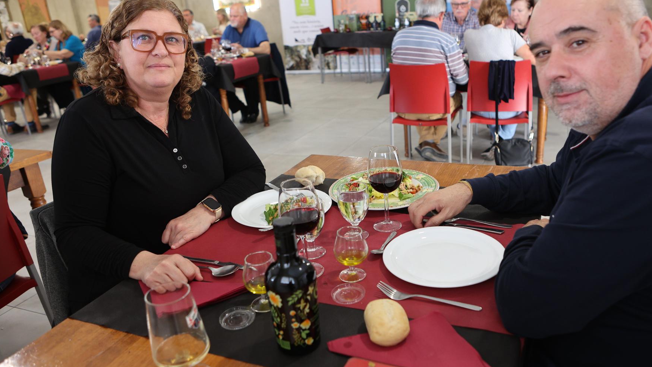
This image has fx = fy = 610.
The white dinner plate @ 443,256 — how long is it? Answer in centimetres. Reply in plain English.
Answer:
Measured along its longest side, the white dinner plate @ 443,256 is about 23.4 cm.
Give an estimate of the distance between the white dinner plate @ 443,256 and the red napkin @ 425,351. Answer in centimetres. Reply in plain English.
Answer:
The Euclidean distance from the white dinner plate @ 443,256 to the red napkin @ 425,351 measures 31.0 cm.
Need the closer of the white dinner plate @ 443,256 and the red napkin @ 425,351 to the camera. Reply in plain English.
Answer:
Of the white dinner plate @ 443,256 and the red napkin @ 425,351, nearest the camera position is the red napkin.
